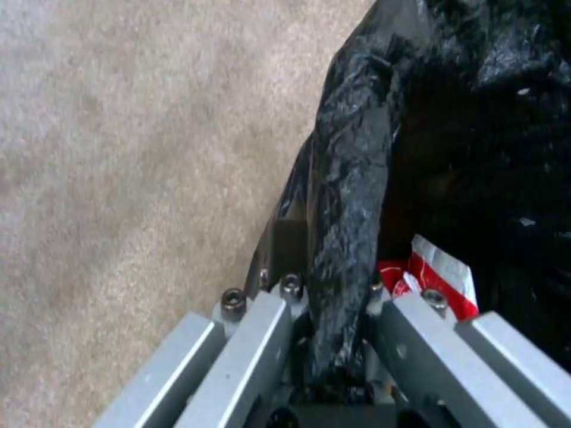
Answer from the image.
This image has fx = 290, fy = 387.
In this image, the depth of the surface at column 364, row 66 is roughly 116 millimetres.
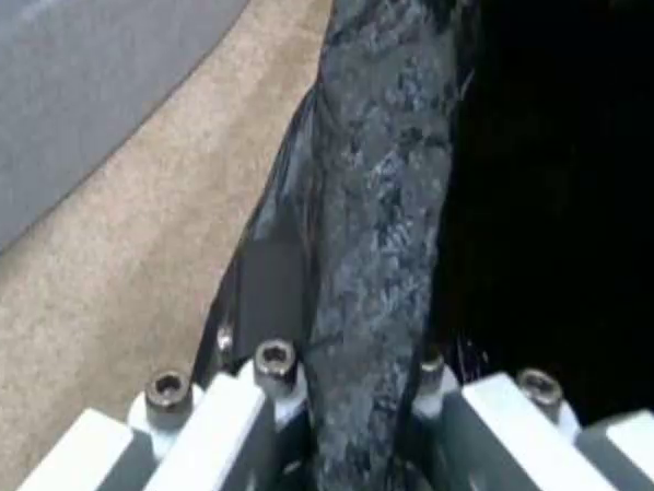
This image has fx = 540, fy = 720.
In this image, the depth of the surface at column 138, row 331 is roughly 498 millimetres.
